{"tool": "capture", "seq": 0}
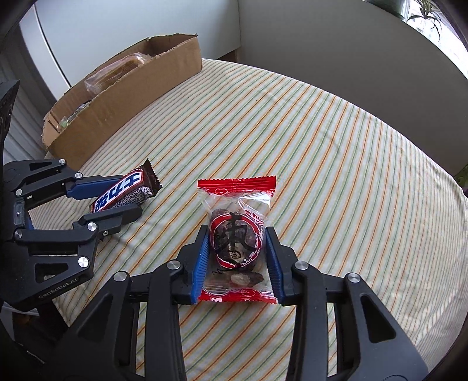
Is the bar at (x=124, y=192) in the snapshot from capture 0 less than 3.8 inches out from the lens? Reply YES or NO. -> NO
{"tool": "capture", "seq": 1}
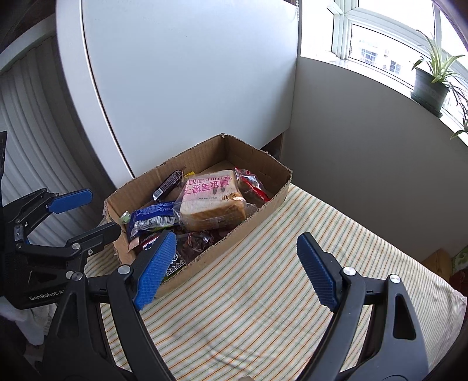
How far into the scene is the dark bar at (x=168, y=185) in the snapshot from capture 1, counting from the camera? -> 10.8 inches
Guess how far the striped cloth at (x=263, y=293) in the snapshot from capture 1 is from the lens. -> 7.8 inches
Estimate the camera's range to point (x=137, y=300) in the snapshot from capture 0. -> 2.4 inches
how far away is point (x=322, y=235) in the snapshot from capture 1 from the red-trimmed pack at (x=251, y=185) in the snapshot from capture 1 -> 5.4 inches
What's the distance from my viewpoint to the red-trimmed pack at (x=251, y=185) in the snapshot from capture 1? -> 9.5 inches
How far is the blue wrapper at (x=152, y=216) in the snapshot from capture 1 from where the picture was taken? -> 9.4 inches
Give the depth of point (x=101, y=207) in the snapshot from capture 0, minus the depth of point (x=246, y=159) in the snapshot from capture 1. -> -8.0 inches
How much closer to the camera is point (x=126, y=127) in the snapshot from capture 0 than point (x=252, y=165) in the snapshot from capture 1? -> 4.8 inches
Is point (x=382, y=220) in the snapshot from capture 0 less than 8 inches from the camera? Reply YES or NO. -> YES
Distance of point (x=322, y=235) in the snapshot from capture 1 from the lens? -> 9.7 inches
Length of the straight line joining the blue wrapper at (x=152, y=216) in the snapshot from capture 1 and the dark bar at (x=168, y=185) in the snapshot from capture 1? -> 2.3 inches
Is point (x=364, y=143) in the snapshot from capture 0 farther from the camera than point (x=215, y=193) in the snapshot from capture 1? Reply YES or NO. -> NO
